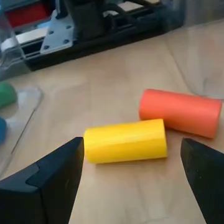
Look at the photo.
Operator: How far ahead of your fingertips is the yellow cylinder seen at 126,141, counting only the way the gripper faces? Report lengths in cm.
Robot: 3.5cm.
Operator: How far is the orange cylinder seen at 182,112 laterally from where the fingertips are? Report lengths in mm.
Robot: Right 40mm.
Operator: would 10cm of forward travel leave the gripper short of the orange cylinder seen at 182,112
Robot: No.
